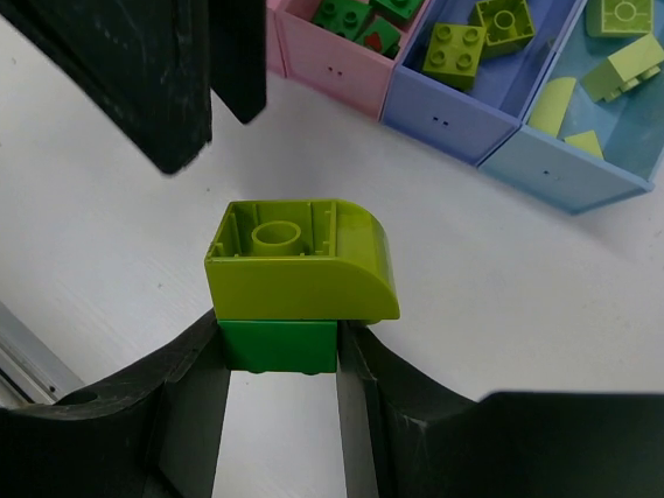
Estimate how far from the lens the dark green lego at <341, 14> is.
I'd say 309 millimeters.
Measure the lime curved brick at <294, 259> to the dark green lego at <341, 14>, straight line.
Roughly 261 millimeters.
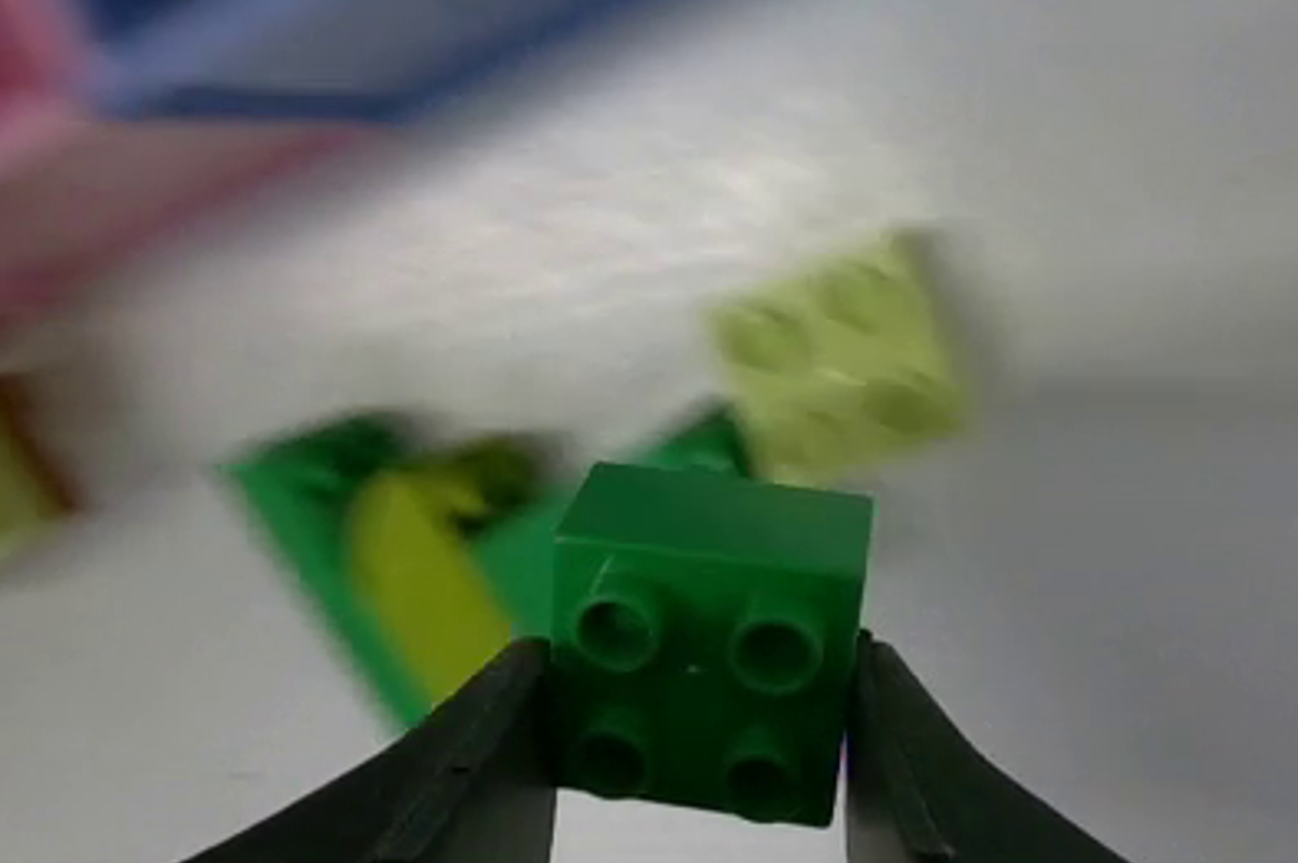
Estimate how far from the lens the dark green lego at <703, 584> is.
I'd say 126 millimeters.
Measure the dark green lego at <703, 584> to the pale yellow-green plastic brick at <835, 354>, straight line.
Roughly 71 millimeters.
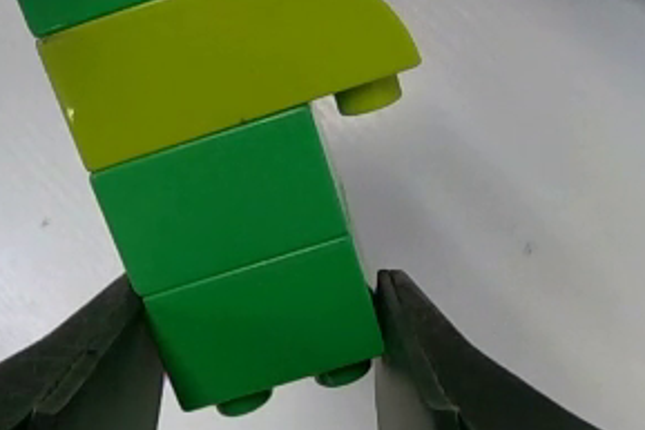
Estimate how far from the lens the bottom green brick at <262, 326> is.
I'd say 126 millimeters.
